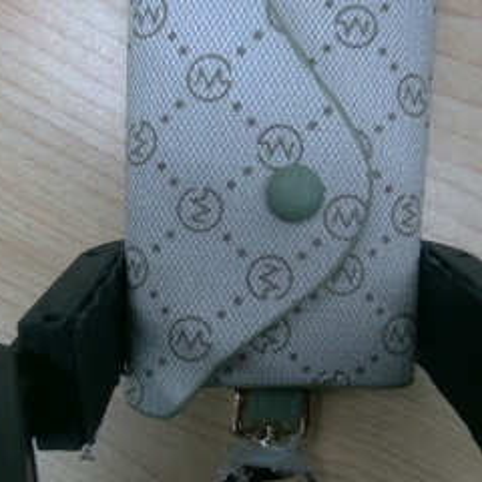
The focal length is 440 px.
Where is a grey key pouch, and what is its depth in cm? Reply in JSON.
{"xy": [276, 191], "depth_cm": 7.0}
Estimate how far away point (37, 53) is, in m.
0.104
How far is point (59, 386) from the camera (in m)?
0.063
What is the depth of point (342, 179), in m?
0.071
